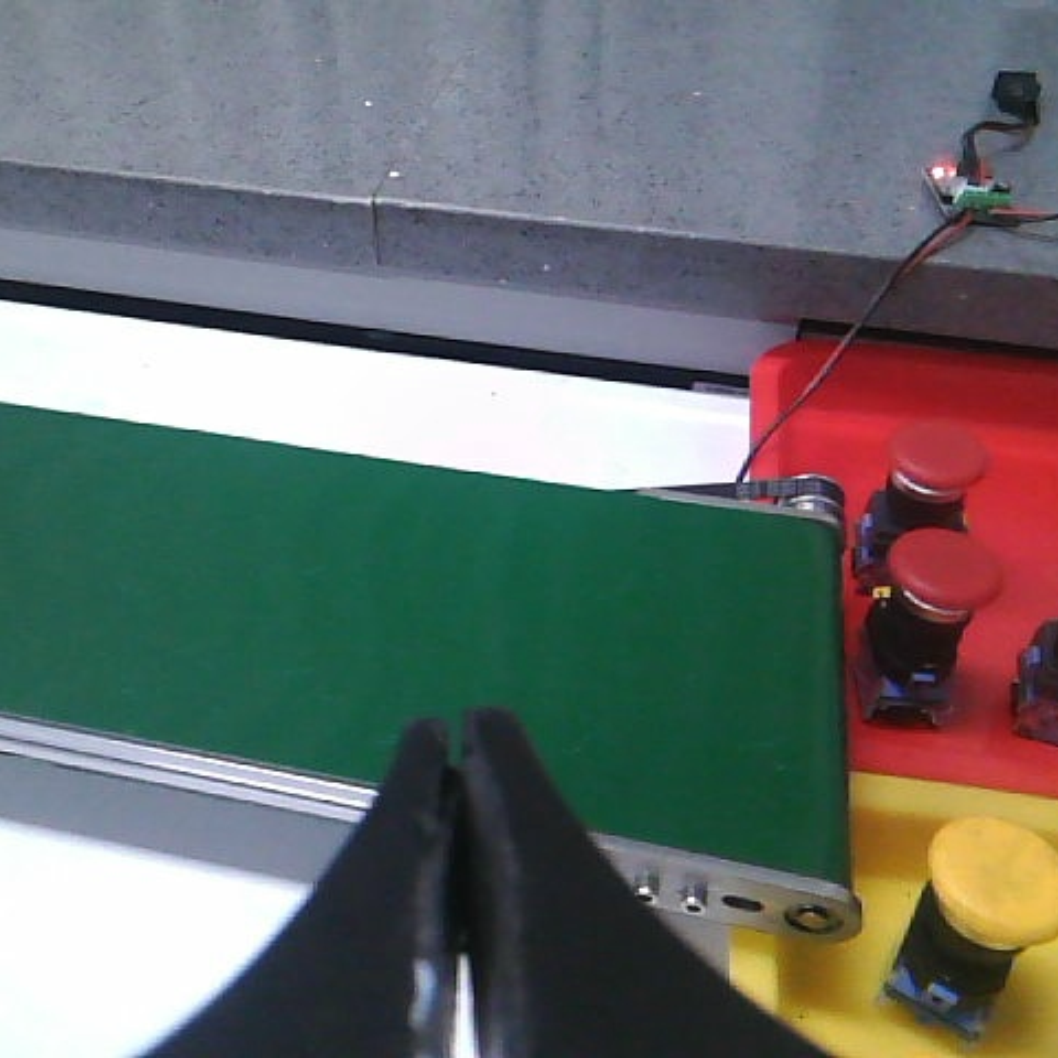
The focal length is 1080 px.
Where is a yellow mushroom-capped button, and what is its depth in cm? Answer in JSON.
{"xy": [1001, 882], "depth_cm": 29.9}
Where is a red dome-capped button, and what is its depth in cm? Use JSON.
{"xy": [937, 567], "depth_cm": 38.5}
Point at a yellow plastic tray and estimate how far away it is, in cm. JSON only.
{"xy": [821, 986], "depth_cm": 35.5}
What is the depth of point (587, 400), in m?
0.58
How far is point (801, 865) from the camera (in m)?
0.31
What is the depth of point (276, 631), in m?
0.38
